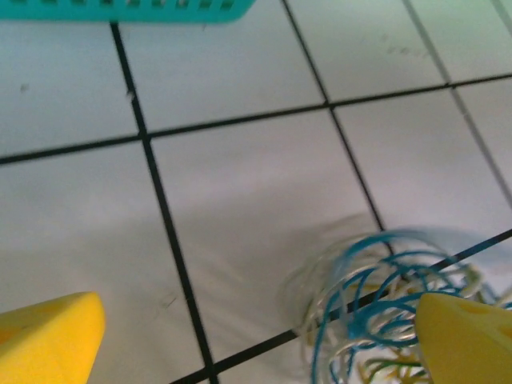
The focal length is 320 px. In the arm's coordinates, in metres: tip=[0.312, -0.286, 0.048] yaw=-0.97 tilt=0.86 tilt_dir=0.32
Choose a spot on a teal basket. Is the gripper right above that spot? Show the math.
Teal basket: at (93, 12)
Where the gripper would land: (229, 309)
Error right in the picture ≈ -0.069 m
Error up in the picture ≈ 0.121 m
Picture right, in the arm's axes = (cos(yaw), sin(yaw)) = (cos(-0.97), sin(-0.97)) = (0.565, -0.825)
Picture up, in the arm's axes = (-sin(yaw), cos(yaw)) = (0.825, 0.565)
Move = error right × picture right + error up × picture up = -0.069 × (0.565, -0.825) + 0.121 × (0.825, 0.565) = (0.061, 0.125) m
New position = tip + move = (0.312, -0.286) + (0.061, 0.125) = (0.373, -0.161) m
Distance to move = √(0.061² + 0.125²) = 0.139 m
Lined up (within 0.02 m)? 0.139 ≥ 0.02, so no
